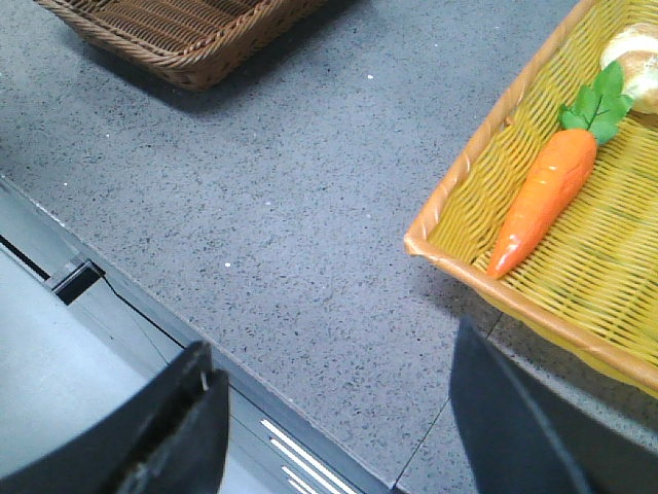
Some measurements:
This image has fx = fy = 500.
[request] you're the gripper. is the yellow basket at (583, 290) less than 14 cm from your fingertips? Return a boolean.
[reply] false
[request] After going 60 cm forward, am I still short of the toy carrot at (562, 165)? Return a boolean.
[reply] false
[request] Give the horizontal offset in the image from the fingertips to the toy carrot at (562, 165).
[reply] 16.3 cm to the right
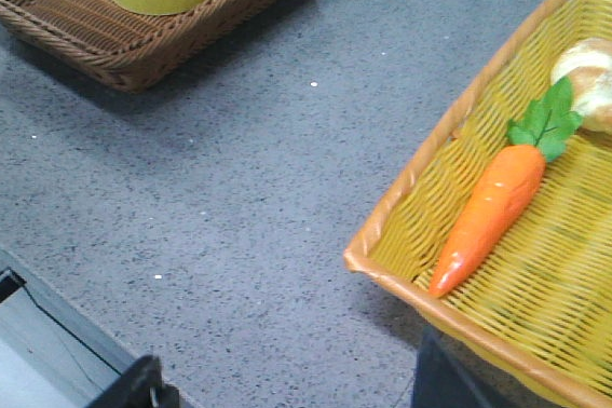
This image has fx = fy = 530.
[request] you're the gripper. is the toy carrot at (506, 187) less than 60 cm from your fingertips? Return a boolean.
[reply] true
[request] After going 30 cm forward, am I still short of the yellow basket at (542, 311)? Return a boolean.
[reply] false
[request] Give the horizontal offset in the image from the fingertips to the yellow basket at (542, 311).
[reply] 16.6 cm to the right
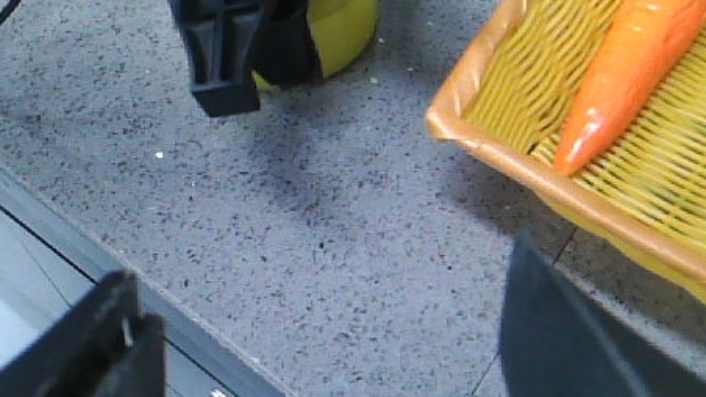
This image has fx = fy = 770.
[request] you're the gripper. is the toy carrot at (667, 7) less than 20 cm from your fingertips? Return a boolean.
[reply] false
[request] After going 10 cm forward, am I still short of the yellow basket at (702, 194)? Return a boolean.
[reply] true
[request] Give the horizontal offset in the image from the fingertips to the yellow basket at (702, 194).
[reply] 16.8 cm to the right
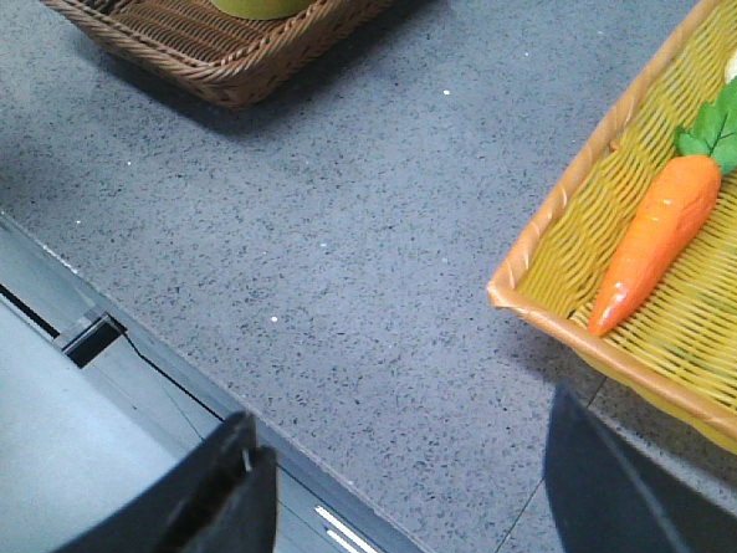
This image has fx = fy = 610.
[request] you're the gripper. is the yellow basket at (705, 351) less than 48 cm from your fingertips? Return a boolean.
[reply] true
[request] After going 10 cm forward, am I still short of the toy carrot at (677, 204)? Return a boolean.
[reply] true
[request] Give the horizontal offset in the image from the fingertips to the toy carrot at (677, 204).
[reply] 16.1 cm to the right
